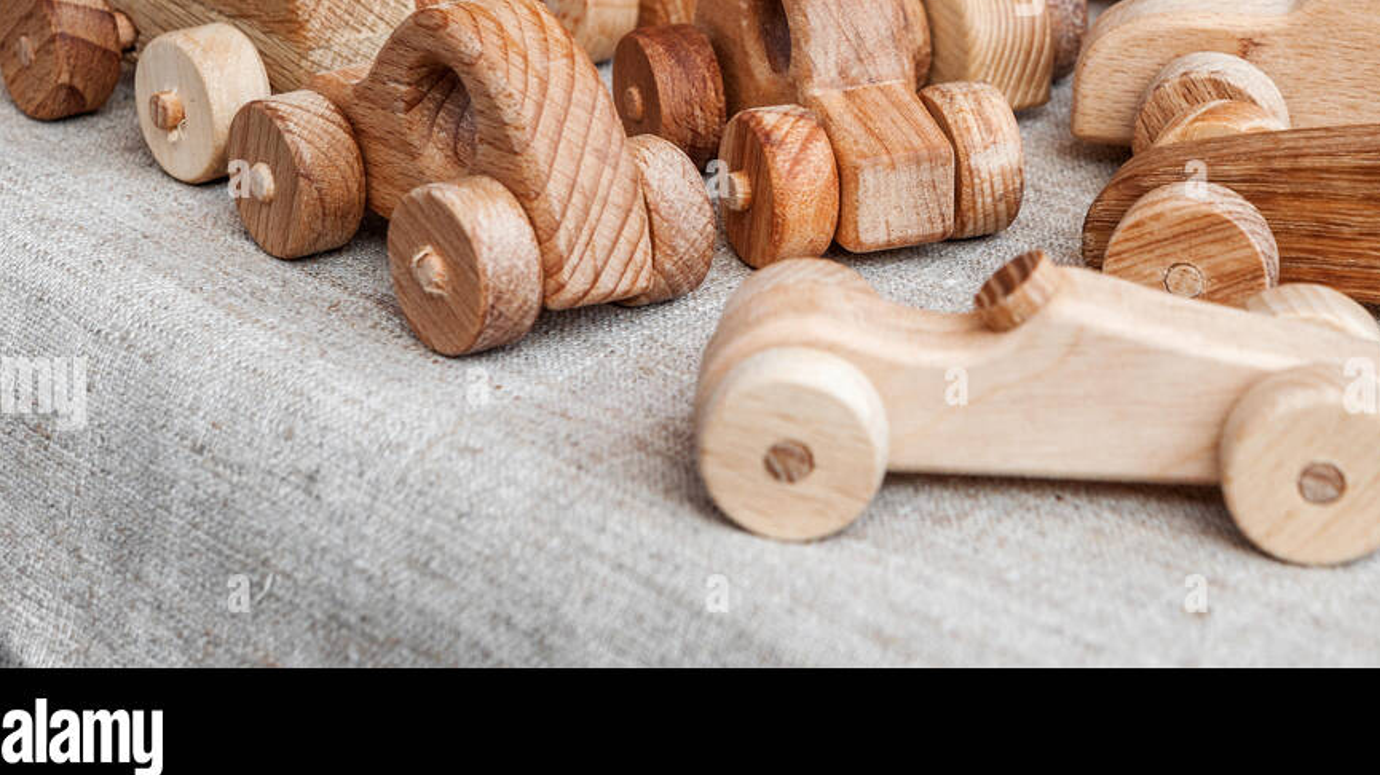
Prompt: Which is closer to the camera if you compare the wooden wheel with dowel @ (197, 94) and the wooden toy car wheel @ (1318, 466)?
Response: wooden toy car wheel

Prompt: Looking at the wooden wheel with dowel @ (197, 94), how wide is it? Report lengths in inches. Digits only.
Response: 1.3

